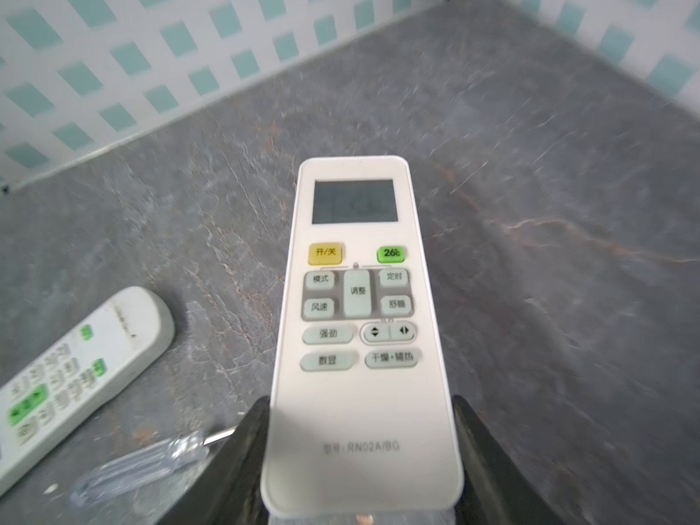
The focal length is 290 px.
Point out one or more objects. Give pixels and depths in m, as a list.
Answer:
- remote [355, 291]: 0.108 m
- worktop [586, 272]: 0.179 m

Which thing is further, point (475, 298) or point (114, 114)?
point (114, 114)

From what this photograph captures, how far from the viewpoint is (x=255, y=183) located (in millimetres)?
271

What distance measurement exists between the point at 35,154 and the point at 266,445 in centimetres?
52.4

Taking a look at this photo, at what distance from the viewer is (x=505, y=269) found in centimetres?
19.1

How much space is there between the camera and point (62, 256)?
277mm

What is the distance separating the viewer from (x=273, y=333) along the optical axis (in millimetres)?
204

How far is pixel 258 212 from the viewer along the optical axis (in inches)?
10.04

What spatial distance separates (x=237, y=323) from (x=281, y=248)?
0.197 ft

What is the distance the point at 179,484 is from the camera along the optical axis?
17.6 centimetres

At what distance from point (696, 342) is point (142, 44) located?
551mm

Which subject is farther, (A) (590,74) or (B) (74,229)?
(B) (74,229)

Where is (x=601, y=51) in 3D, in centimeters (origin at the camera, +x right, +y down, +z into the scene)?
(26.4, -20.7, 28.8)

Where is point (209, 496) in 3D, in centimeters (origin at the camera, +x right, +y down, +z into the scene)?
(-3.0, 4.7, 6.7)

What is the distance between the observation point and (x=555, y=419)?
0.499 ft

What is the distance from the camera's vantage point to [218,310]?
0.220 metres

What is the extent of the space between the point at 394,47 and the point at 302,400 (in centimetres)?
36.2

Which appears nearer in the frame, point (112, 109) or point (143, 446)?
point (143, 446)
